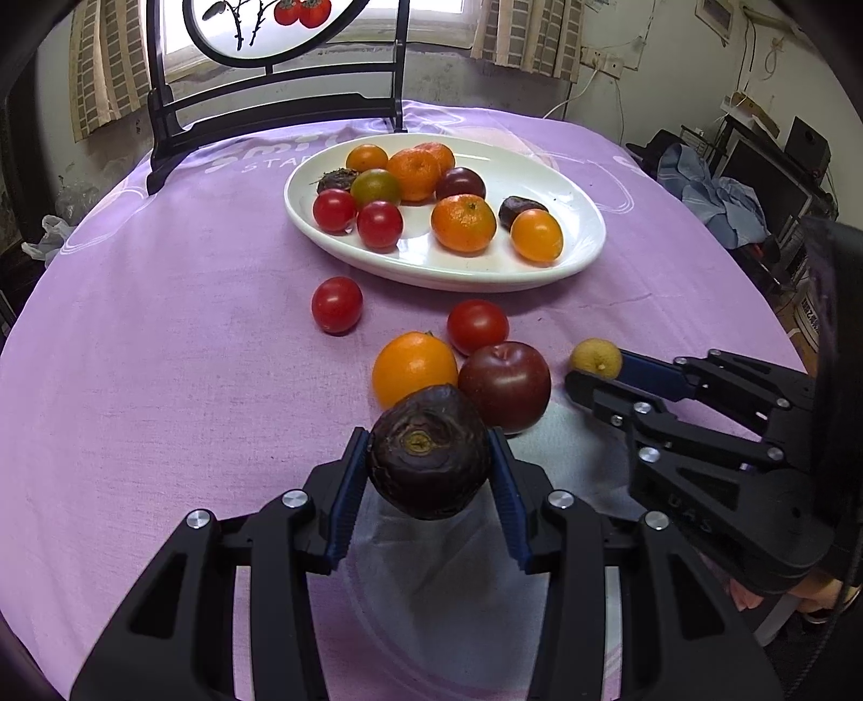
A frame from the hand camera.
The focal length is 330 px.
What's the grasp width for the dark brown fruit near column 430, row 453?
4.2 cm

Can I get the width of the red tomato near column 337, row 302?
2.6 cm

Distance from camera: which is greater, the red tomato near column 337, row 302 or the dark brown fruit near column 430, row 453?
The red tomato

